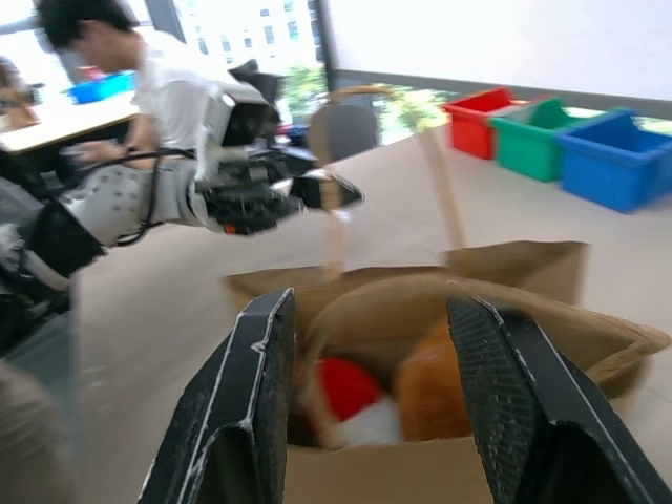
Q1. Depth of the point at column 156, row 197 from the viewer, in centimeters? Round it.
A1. 38 centimeters, roughly.

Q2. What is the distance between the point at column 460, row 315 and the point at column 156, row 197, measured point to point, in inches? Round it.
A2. The distance is about 14 inches.

